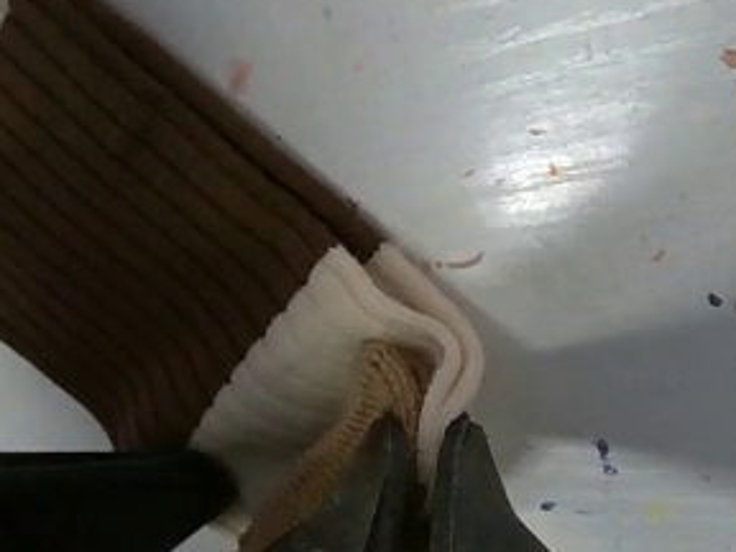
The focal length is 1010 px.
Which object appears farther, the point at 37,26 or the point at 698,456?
the point at 37,26

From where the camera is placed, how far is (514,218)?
138mm

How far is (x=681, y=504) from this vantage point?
14.4cm

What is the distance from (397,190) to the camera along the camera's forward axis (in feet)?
0.481

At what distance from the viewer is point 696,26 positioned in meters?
0.114

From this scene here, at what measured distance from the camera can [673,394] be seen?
0.449 feet

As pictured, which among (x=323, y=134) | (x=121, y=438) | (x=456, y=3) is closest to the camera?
(x=456, y=3)

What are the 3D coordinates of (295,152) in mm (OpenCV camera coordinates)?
(-11, -18, 153)

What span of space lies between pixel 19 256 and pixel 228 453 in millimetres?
52

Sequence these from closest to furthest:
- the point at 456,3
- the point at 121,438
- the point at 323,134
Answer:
the point at 456,3 < the point at 323,134 < the point at 121,438

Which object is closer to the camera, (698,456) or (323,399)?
(698,456)

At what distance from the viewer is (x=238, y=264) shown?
161 mm

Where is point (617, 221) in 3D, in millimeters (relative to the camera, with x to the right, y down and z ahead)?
(33, -7, 130)

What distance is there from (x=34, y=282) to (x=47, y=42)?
46 mm

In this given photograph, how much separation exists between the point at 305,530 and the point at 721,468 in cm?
6.7

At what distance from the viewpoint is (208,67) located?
15.5 centimetres

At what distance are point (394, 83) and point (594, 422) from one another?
0.187 feet

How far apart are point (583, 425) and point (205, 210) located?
67 mm

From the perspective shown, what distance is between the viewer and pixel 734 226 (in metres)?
0.121

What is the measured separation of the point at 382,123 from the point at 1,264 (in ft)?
0.284

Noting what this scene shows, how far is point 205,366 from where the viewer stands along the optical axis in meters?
0.173

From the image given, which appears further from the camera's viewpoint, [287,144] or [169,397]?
[169,397]

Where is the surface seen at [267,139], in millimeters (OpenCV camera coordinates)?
(-15, -20, 155)
